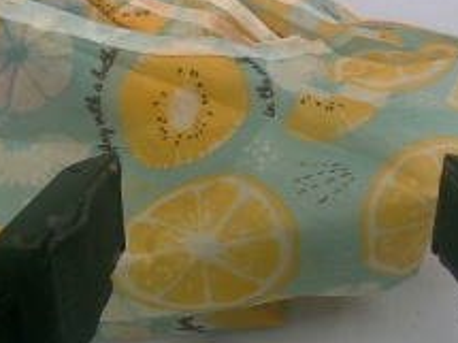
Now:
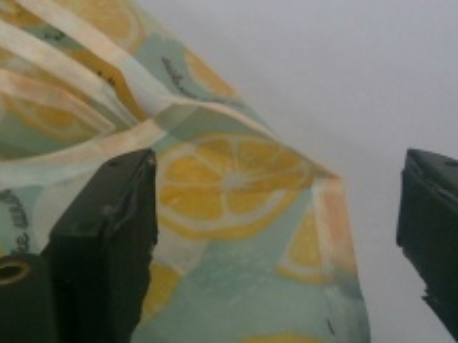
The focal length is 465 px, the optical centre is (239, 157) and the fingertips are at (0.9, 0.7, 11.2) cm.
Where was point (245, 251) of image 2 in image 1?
[420, 95]
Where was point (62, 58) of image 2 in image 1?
[244, 10]
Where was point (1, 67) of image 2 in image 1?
[203, 10]
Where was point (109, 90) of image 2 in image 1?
[274, 36]
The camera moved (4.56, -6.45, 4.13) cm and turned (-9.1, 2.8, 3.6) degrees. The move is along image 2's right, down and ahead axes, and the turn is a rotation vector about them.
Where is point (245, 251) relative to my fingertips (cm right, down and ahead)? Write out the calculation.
In image 1: (420, 95)
Lens distortion: small
Without the rotation = (420, 95) rotated by (9.1, -2.8, -3.6) degrees = (394, 8)
Disparity in y = 8 - 251 = -243 px
Pixels from centre = 8 - 157 = -149 px
Depth = (focal length * move down - pixels from centre * move ahead) / disparity = (465 * (-6.45) - (-149) * 4.13) / (-243) = (-2999.25 - (-615.37)) / (-243) = -2383.88 / (-243) = 9.8 cm
Right of the camera = (x - centre x) * depth / focal length = (245 - 239) * 9.8 / 465 = 0.1 cm
Down from the camera = (y - centre y) * depth / focal length = (251 - 157) * 9.8 / 465 = 2.0 cm
From the fingertips = (right, down, depth) - fingertips = (0.1, 2.0, 9.8) - (0.9, 0.7, 11.2) = (-0.8, 1.3, -1.4) cm
Is that point where the fingertips would close? yes
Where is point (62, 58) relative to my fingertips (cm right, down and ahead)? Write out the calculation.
In image 1: (244, 10)
Lens distortion: small
Without the rotation = (244, 10) rotated by (9.1, -2.8, -3.6) degrees = (209, -76)
Disparity in x = 209 - 62 = 147 px
Pixels from centre = 209 - 239 = -30 px
Depth = (focal length * move right - pixels from centre * move ahead) / disparity = (465 * 4.56 - (-30) * 4.13) / 147 = (2120.4 - (-123.9)) / 147 = 2244.3 / 147 = 15.3 cm
Right of the camera = (x - centre x) * depth / focal length = (62 - 239) * 15.3 / 465 = -5.8 cm
Down from the camera = (y - centre y) * depth / focal length = (58 - 157) * 15.3 / 465 = -3.3 cm
From the fingertips = (right, down, depth) - fingertips = (-5.8, -3.3, 15.3) - (0.9, 0.7, 11.2) = (-6.7, -4.0, 4.1) cm
Is that point where the fingertips would close? no
